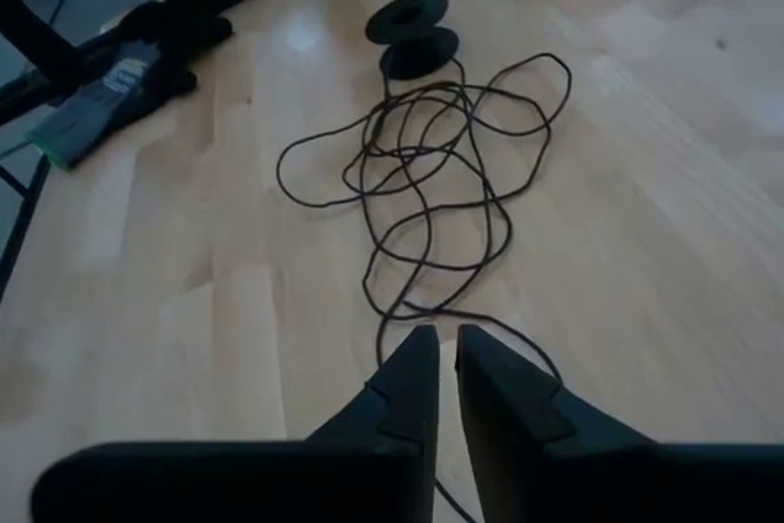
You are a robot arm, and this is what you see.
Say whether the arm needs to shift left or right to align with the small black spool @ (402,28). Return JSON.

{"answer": "left"}

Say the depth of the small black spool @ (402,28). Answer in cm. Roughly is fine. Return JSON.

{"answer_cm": 36}

